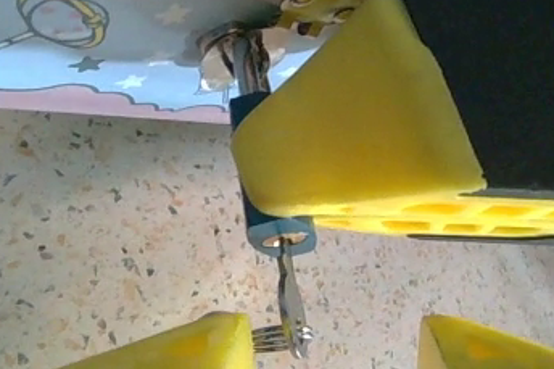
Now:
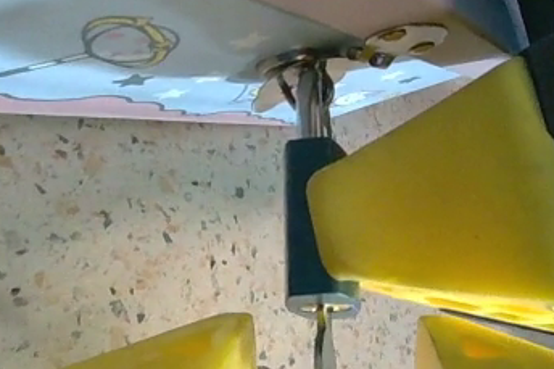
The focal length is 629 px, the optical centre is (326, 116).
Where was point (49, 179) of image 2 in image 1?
[65, 165]
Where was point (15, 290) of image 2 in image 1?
[41, 247]
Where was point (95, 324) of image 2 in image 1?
[110, 275]
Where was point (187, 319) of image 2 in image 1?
[194, 275]
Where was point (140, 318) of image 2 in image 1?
[150, 272]
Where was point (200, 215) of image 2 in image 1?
[203, 192]
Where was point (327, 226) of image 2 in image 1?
[256, 169]
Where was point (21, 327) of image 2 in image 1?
[48, 275]
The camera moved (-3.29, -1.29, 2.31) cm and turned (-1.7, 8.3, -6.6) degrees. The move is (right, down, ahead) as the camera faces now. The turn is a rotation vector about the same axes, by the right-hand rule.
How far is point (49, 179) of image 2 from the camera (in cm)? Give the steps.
Match in image 1: (65, 165)
Lens distortion: small
Without the rotation = (65, 165) rotated by (1.7, -8.3, 6.6) degrees = (-52, 111)
Disparity in x = -52 - 49 = -101 px
Pixels from centre = -52 - 326 = -378 px
Depth = (focal length * move right - pixels from centre * move ahead) / disparity = (629 * (-3.29) - (-378) * 2.31) / (-101) = (-2069.41 - (-873.18)) / (-101) = -1196.23 / (-101) = 11.8 cm
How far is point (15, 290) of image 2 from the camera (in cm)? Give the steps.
Match in image 1: (41, 247)
Lens distortion: small
Without the rotation = (41, 247) rotated by (1.7, -8.3, 6.6) degrees = (-89, 196)
Disparity in x = -89 - 15 = -104 px
Pixels from centre = -89 - 326 = -415 px
Depth = (focal length * move right - pixels from centre * move ahead) / disparity = (629 * (-3.29) - (-415) * 2.31) / (-104) = (-2069.41 - (-958.65)) / (-104) = -1110.76 / (-104) = 10.7 cm
